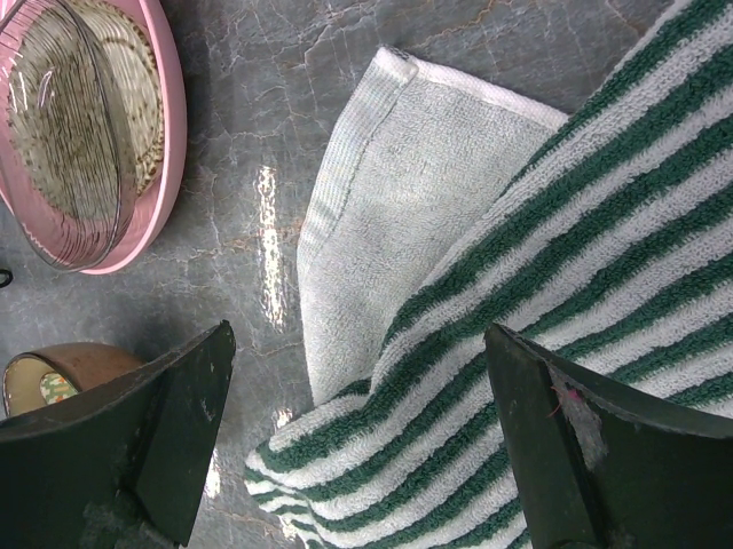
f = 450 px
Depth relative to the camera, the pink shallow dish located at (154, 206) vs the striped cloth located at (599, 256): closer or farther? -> farther
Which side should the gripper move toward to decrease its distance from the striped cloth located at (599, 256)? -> right
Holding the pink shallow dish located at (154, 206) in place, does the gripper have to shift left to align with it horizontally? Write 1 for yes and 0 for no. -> 1
